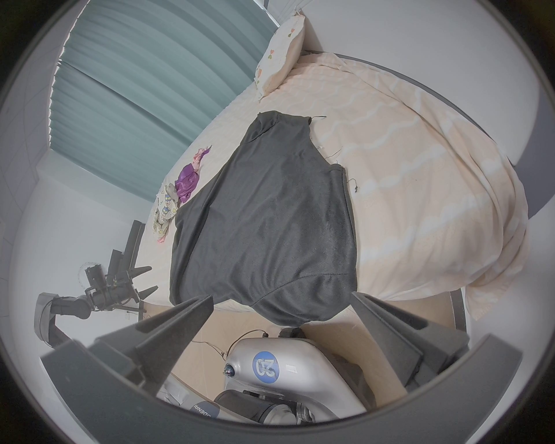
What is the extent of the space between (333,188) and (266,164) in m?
0.18

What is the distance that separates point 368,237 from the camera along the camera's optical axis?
0.504 ft

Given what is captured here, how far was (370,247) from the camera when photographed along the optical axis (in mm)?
150

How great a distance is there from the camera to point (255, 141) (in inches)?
15.63

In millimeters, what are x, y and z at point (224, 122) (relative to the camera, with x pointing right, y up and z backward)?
(-322, 613, -784)

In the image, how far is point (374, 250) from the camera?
146mm

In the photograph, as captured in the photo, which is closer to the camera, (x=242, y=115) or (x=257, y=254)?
(x=257, y=254)

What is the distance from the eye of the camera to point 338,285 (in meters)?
0.16

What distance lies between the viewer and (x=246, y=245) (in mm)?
268

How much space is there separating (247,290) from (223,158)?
0.48 m

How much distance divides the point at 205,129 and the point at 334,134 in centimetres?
141.0

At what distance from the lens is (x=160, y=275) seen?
0.54 meters

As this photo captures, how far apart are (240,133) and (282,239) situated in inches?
19.46

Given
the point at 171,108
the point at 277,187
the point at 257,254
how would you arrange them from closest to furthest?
1. the point at 257,254
2. the point at 277,187
3. the point at 171,108

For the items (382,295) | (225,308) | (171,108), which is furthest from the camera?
(171,108)

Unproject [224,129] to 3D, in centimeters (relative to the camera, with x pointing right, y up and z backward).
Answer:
(-27.5, 48.8, -68.9)

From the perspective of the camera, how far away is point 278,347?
0.34 metres

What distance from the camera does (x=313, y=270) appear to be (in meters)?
0.18

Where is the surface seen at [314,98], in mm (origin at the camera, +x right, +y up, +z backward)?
(102, 340, -331)

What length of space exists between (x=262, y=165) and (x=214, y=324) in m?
1.02

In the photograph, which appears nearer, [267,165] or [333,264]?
[333,264]

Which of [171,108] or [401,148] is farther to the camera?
[171,108]

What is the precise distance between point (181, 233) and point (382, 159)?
613mm
